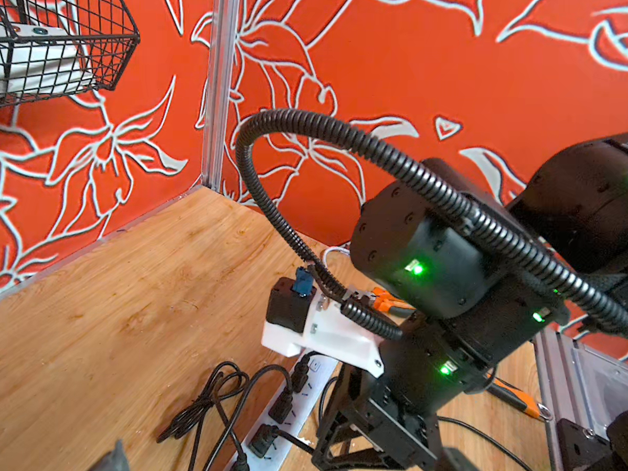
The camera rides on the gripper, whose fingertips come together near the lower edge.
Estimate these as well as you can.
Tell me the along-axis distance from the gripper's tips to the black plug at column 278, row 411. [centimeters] To be level with the black plug at column 278, row 411, the gripper must still advance 23.0 centimeters.
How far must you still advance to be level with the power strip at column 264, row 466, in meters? Projected onto the approach axis, the distance from the fingertips to the power strip at column 264, row 466 comes to 0.174 meters.
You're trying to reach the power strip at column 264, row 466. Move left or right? The power strip at column 264, row 466 is positioned to the gripper's left.
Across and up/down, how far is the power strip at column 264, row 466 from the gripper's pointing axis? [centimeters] The alignment correction needed for the power strip at column 264, row 466 in the end effector's frame is 1.5 centimeters left and 24.6 centimeters down.
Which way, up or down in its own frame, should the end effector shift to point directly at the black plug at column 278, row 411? In gripper coordinates, the vertical direction toward the black plug at column 278, row 411 is down.
